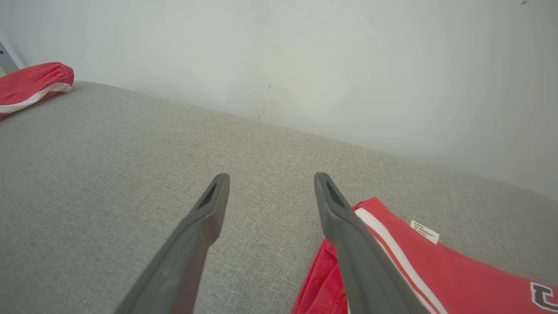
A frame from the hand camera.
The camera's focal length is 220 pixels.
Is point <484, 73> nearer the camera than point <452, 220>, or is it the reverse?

point <452, 220>

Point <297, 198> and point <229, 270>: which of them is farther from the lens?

point <297, 198>

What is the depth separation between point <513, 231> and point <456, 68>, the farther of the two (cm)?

12.4

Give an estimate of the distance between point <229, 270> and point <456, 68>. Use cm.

43.4

